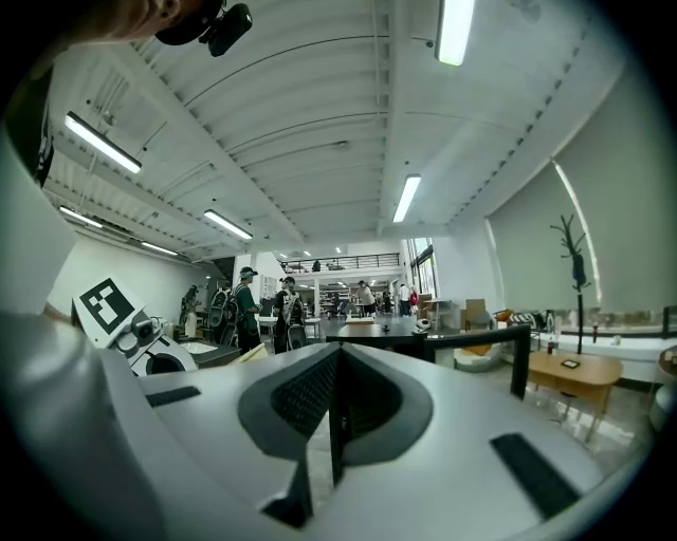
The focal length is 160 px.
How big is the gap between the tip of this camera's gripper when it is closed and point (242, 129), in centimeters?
201.7

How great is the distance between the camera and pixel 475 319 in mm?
2516

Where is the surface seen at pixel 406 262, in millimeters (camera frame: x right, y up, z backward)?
(1894, 96, -4617)

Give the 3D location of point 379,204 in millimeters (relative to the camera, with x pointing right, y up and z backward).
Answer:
(619, 1064, -2643)

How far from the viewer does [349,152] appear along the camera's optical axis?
1624mm

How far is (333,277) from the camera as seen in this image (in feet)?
15.45

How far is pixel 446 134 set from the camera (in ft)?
4.19

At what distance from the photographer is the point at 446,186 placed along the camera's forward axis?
215.7 cm

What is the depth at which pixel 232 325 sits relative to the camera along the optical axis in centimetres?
166.3

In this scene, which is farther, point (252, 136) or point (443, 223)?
point (443, 223)

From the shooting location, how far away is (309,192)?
2303mm

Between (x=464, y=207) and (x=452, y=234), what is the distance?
2.617 ft

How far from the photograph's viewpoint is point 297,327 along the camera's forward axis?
6.855 ft

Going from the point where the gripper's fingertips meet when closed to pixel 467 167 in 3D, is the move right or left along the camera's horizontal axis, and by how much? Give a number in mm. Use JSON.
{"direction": "right", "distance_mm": 1733}

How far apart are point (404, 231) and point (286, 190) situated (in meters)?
2.67

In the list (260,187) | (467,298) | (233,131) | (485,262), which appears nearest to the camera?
(233,131)

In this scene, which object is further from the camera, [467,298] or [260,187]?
[467,298]

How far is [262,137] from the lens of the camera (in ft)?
4.25

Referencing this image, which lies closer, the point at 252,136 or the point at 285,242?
the point at 252,136

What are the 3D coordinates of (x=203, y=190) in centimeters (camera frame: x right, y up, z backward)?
(-213.2, 114.7, -185.4)

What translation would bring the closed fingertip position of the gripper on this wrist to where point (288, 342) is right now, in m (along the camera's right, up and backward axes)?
(-0.757, -1.017, -1.926)

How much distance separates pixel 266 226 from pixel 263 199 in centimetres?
109.4

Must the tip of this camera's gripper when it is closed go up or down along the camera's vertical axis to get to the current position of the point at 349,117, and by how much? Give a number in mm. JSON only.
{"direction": "up", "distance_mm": 1446}

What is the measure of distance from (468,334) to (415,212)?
10.015 feet

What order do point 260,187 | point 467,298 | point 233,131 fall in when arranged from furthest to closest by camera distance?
point 467,298 > point 260,187 > point 233,131

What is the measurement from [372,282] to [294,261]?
2.54 m

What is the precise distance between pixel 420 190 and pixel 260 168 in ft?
7.74
